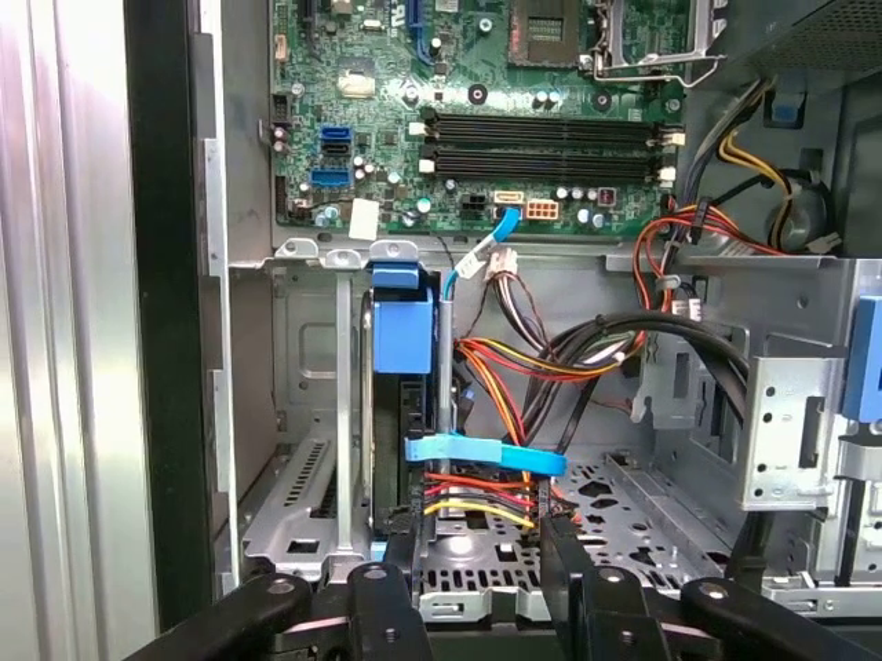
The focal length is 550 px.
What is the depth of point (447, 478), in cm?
20.6
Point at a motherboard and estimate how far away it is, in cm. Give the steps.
Location: (430, 116)
Edge pixels: (272, 119), (678, 119)
Apparent size = 678 - 272 = 406 px
Physical size ≈ 24.2 cm
Depth = focal length × physical size / apparent size = 550 × 24.2 / 406 = 32.8 cm
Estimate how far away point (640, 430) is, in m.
0.372
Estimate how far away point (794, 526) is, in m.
0.226
